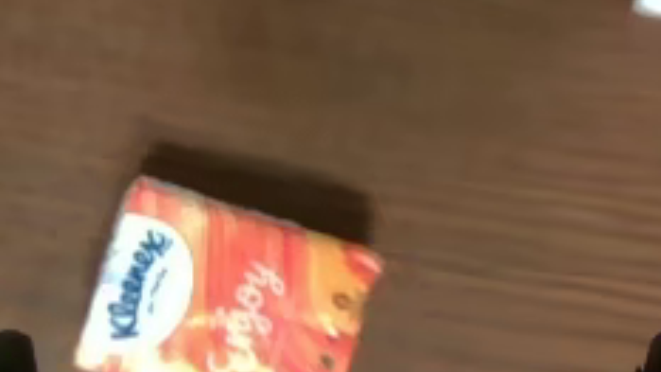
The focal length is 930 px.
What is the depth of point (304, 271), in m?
0.255
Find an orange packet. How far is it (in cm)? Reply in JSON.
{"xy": [231, 288], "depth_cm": 25.0}
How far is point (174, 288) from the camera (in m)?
0.249
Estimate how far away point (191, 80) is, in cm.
29.1
